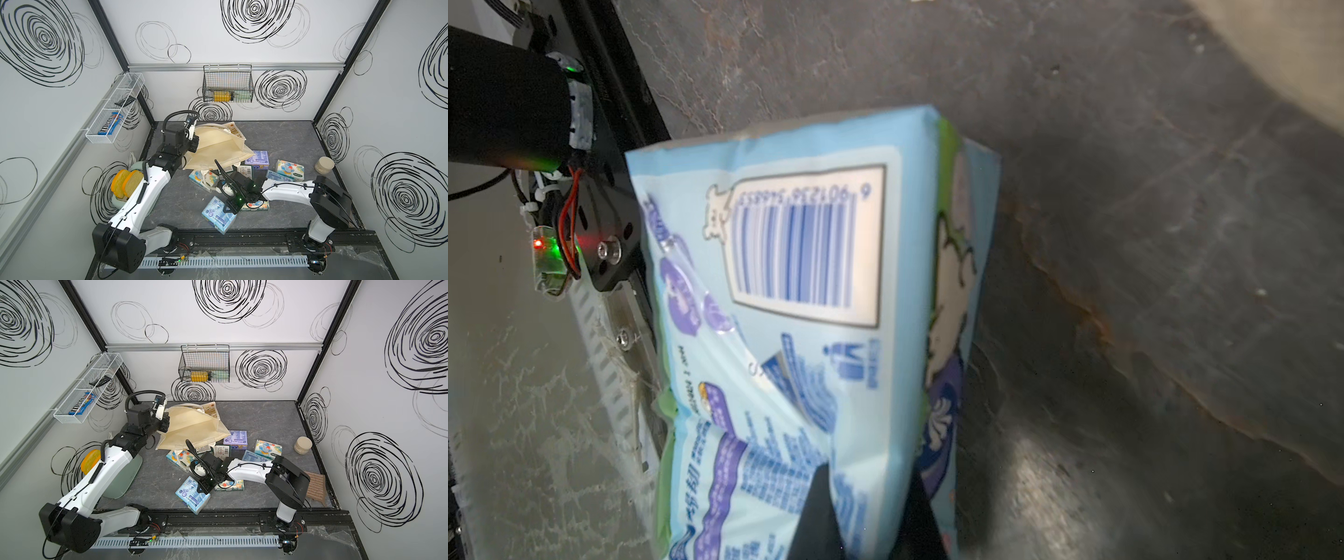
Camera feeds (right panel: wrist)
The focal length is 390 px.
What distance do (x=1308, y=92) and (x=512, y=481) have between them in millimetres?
525

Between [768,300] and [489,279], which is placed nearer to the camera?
[768,300]

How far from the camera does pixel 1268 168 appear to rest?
9.7 cm

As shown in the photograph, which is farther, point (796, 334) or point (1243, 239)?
point (1243, 239)

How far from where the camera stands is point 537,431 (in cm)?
28.8

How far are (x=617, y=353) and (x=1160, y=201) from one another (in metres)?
0.274

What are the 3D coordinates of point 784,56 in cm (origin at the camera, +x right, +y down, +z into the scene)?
(-4.7, -8.8, 15.6)

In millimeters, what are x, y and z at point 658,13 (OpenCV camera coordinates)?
(-128, -133, 191)

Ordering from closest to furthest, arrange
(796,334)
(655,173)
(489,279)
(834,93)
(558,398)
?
(796,334), (655,173), (834,93), (558,398), (489,279)

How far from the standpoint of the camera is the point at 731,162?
0.079 m

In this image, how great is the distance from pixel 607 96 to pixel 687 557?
0.227 metres

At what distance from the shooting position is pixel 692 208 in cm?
8.7

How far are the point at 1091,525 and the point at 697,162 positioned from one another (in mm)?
142

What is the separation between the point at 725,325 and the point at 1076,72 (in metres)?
0.114

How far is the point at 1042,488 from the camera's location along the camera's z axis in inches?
4.98

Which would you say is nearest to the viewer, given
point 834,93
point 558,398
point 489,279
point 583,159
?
point 834,93

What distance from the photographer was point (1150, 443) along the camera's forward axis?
0.370ft

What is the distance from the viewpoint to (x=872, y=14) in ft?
0.449

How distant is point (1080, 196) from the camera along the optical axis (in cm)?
11.4

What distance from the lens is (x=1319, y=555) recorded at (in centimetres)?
10.1

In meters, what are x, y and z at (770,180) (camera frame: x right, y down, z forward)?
(-0.025, -0.018, 0.072)

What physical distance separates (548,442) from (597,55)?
0.267 m

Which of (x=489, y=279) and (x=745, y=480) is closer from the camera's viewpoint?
(x=745, y=480)
